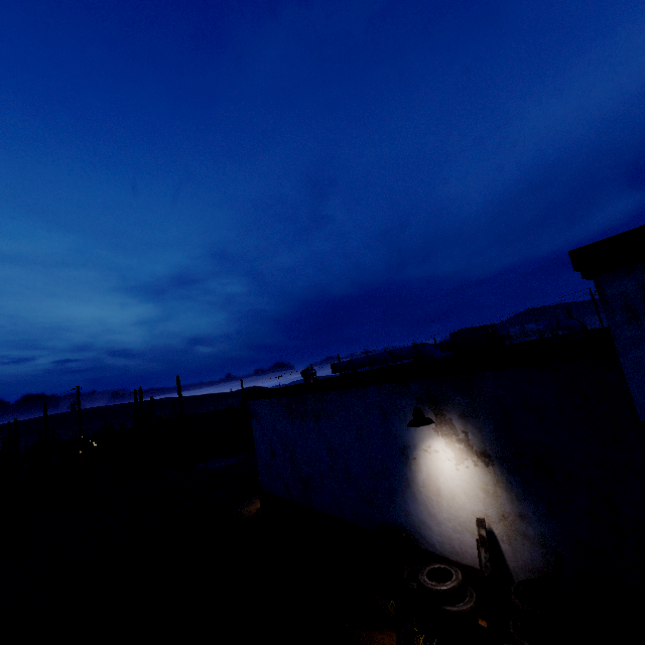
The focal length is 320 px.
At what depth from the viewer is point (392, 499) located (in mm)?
6734

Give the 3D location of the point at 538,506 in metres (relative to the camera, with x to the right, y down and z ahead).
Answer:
(3.07, 2.62, 4.59)

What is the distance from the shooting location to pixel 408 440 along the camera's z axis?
6.33 m

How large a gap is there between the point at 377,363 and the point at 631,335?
8.57 meters

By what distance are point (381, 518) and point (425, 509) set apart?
1350 millimetres

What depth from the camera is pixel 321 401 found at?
849cm

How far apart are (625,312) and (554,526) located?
138 inches

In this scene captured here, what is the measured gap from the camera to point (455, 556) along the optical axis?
5664mm

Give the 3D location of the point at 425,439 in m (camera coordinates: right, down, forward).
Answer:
(1.93, 2.19, 6.02)

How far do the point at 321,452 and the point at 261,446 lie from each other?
3678mm

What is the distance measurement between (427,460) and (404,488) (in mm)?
945

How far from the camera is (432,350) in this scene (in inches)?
370

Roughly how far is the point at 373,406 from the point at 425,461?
4.92ft

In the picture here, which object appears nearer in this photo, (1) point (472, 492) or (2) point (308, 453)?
(1) point (472, 492)

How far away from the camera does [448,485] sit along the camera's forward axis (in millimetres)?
5688

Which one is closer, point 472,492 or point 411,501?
point 472,492

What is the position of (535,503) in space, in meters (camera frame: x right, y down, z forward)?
(3.05, 2.59, 4.61)

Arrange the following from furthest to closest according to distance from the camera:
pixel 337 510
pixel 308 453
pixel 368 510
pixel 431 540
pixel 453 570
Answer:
pixel 308 453 → pixel 337 510 → pixel 368 510 → pixel 431 540 → pixel 453 570

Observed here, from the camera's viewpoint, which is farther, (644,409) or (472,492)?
(472,492)

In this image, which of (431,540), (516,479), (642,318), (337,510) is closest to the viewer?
(642,318)

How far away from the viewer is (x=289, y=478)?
10000mm

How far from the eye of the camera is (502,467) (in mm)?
4953

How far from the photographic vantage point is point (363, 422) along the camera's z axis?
7.31 m
